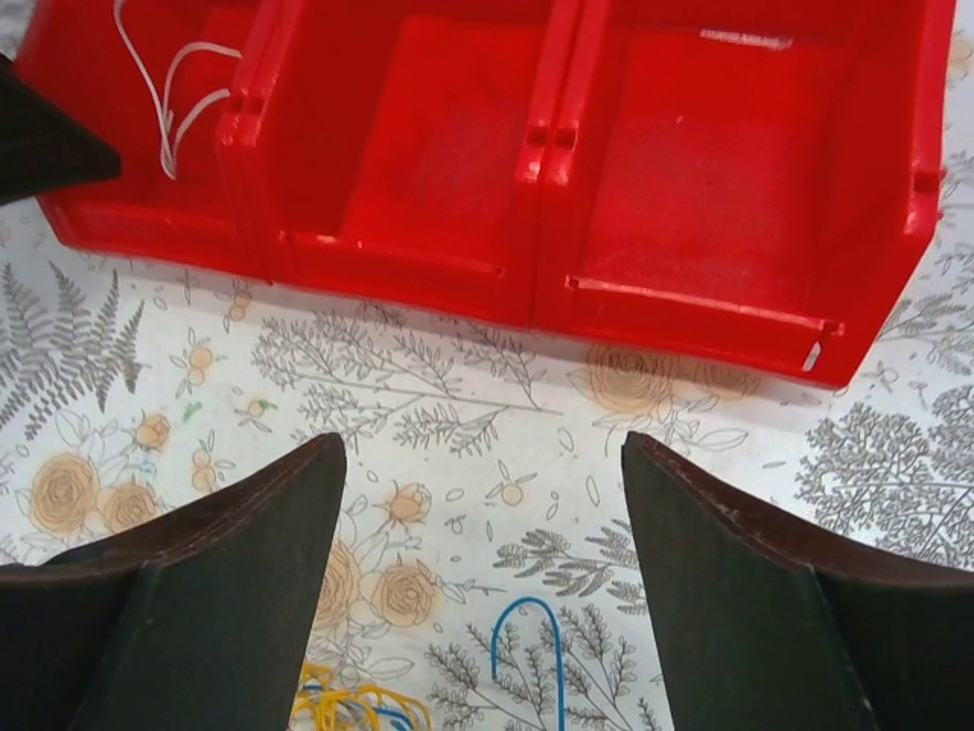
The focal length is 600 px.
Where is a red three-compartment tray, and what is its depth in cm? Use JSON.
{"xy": [677, 175], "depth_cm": 27.4}
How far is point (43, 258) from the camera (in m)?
0.333
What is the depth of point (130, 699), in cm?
6.5
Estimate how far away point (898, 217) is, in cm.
18.3
